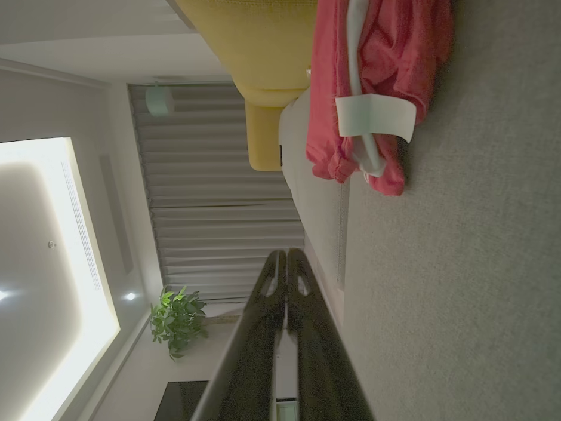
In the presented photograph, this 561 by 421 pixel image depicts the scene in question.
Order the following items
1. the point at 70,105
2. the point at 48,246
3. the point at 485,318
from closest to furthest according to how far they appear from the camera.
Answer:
the point at 485,318 → the point at 48,246 → the point at 70,105

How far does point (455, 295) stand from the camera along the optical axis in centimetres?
17.1

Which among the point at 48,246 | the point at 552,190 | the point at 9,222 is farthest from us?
the point at 48,246

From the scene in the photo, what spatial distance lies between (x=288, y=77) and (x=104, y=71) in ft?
7.809

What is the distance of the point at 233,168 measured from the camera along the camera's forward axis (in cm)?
389.0

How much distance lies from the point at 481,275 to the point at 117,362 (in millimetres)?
3985

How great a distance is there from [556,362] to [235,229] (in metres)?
4.064

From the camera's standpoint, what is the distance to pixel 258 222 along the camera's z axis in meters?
4.083

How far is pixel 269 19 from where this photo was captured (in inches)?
21.36

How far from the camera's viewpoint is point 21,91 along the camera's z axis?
2.350m

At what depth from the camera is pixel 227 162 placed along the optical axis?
3.868m

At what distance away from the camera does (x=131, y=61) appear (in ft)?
7.757

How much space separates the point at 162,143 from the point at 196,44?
83.07 inches

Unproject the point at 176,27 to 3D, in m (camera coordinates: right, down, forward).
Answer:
(-0.566, -1.003, 1.683)

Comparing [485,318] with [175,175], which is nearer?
[485,318]

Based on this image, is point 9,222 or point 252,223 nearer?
point 9,222

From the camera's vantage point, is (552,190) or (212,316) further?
(212,316)

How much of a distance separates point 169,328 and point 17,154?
224.6 cm

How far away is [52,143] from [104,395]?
2411 millimetres

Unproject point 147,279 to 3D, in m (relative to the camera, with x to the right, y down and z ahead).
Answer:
(-1.885, 0.977, 4.127)

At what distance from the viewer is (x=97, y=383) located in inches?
113.34

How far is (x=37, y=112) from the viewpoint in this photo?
2510mm

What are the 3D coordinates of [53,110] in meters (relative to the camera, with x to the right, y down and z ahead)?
(-2.043, -0.897, 2.694)
